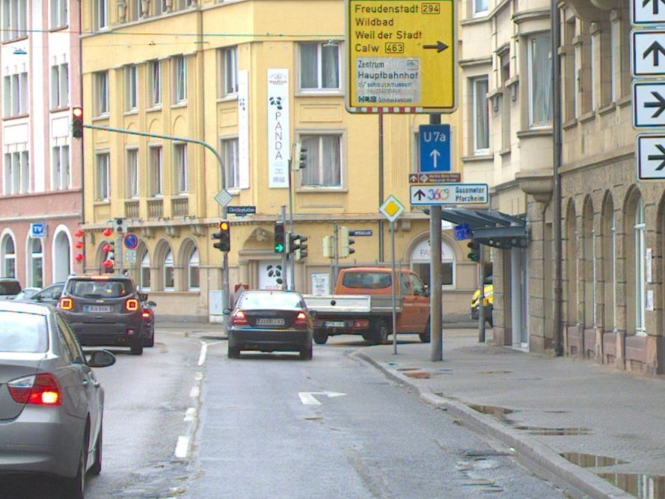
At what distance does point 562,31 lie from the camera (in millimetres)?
50124

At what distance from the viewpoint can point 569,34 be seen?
5089cm

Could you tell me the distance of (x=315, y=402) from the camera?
31222mm

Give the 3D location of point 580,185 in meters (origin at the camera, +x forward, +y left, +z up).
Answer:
(48.04, -4.65, 1.19)

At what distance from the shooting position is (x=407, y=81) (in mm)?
47634

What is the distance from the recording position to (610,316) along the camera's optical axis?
4536 cm

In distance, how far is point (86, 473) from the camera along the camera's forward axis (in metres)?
16.8

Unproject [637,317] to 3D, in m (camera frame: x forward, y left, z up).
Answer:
(43.04, -5.14, -1.14)

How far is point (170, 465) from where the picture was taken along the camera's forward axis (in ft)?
67.6

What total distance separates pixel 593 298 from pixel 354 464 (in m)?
26.7

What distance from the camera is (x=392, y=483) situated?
20027 millimetres

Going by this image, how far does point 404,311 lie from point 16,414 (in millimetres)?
48198

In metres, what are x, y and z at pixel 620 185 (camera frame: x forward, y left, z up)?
(43.31, -4.88, 1.07)

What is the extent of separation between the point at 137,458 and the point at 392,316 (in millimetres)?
42176

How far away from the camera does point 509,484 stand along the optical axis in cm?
2080
